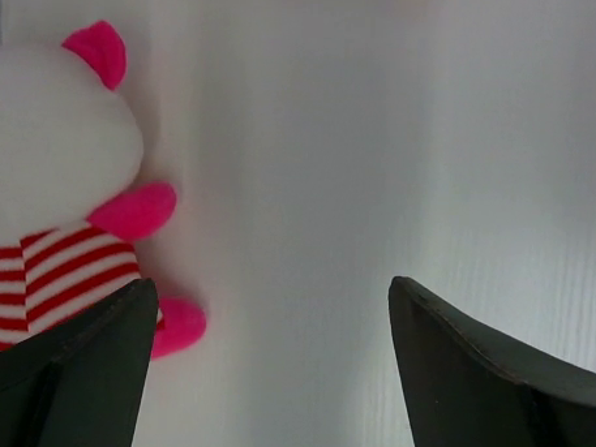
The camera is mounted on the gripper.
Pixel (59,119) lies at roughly 23.9 cm from the camera.
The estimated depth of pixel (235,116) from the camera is 29.9 cm.
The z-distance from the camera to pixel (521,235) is 28.8 cm.
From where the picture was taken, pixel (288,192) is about 29.9 cm away.
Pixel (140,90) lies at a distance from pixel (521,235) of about 23.6 cm.
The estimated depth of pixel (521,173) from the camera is 28.5 cm.
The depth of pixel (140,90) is 30.4 cm.
